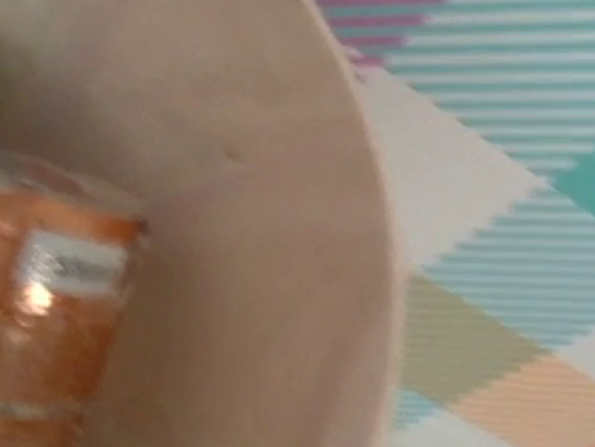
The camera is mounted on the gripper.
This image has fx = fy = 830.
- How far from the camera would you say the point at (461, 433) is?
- 49.9 centimetres
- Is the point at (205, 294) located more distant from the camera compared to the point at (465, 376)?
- No
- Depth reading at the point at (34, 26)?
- 26.7 centimetres
